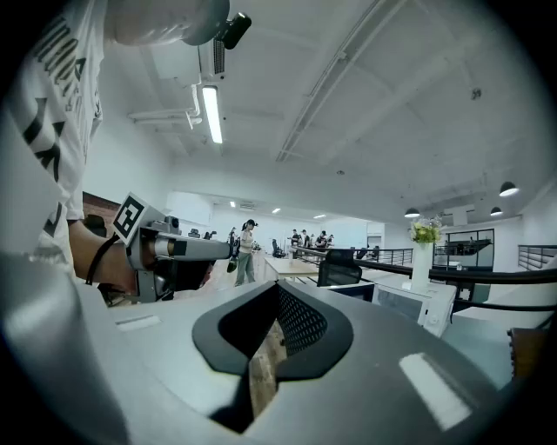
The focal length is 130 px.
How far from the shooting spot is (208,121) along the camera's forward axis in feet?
5.12

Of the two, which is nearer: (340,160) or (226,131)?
(226,131)

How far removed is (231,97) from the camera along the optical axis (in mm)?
1681

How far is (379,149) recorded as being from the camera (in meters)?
2.51

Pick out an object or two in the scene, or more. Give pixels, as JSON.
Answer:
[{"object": "microwave", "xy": [416, 304]}]

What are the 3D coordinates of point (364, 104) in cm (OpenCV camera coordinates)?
(147.8, -193.9, 163.8)

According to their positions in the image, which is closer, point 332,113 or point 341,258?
point 341,258

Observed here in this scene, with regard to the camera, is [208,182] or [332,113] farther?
[208,182]

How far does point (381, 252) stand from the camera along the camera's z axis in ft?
14.45

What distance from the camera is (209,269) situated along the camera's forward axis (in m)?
0.18

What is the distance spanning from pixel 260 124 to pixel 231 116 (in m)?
0.60

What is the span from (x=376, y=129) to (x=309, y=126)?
55.51 inches

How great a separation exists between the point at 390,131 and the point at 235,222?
17.149ft

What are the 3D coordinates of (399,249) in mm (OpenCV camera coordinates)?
(5103, 1468, 4376)

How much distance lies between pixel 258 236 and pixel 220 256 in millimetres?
4704

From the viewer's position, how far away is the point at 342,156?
120.79 inches

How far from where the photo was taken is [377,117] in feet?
5.90

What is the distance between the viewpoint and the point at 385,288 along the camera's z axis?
53.2 centimetres
